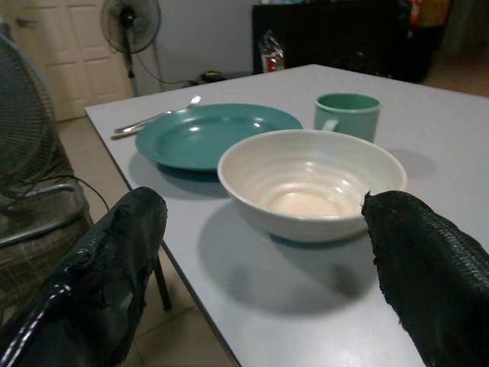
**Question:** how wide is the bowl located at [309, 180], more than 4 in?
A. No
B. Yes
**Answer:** B

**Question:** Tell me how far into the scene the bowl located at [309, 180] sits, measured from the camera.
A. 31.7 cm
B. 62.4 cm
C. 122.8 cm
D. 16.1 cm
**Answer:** A

